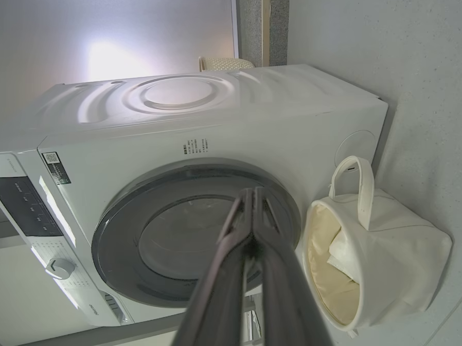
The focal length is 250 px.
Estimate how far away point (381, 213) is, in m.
0.527
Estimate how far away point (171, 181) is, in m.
0.485
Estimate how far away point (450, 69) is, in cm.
45.4
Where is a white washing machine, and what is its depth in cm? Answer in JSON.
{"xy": [114, 169], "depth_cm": 47.7}
